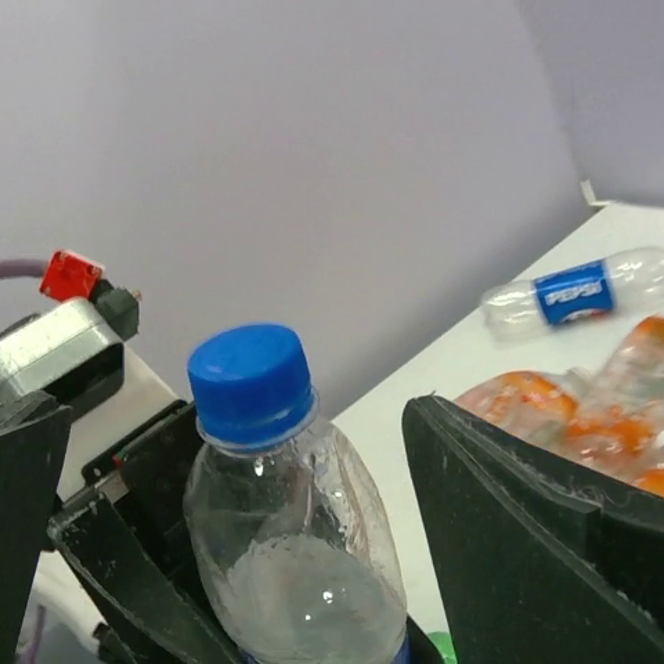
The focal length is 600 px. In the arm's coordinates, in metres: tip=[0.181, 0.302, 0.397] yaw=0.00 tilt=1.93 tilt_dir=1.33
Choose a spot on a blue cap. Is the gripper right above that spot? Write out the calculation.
Blue cap: pixel (248, 365)
Where the gripper would land: (234, 404)
Offset right in the picture ≈ 0.010 m
Offset up in the picture ≈ -0.003 m
Picture right, in the arm's axes = (cos(yaw), sin(yaw)) = (cos(0.00), sin(0.00)) = (1.000, 0.000)
Picture up, in the arm's axes = (-sin(yaw), cos(yaw)) = (0.000, 1.000)
Move = offset right · picture right + offset up · picture up = 0.010 · (1.000, 0.000) + (-0.003) · (0.000, 1.000) = (0.010, -0.003) m
New position = tip + move = (0.181, 0.302) + (0.010, -0.003) = (0.191, 0.299) m
Distance to move = √(0.010² + (-0.003)²) = 0.010 m
Lined up (within 0.02 m)? 0.010 < 0.02, so yes
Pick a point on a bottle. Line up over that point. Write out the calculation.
Bottle: pixel (285, 511)
Where the gripper would land: (234, 404)
Offset right in the picture ≈ -0.003 m
Offset up in the picture ≈ -0.010 m
Picture right, in the arm's axes = (cos(yaw), sin(yaw)) = (cos(0.00), sin(0.00)) = (1.000, 0.000)
Picture up, in the arm's axes = (-sin(yaw), cos(yaw)) = (0.000, 1.000)
Move = offset right · picture right + offset up · picture up = -0.003 · (1.000, 0.000) + (-0.010) · (0.000, 1.000) = (-0.003, -0.010) m
New position = tip + move = (0.181, 0.302) + (-0.003, -0.010) = (0.178, 0.292) m
Distance to move = √((-0.003)² + (-0.010)²) = 0.010 m
Lined up already (within 0.02 m)? 0.010 < 0.02, so yes
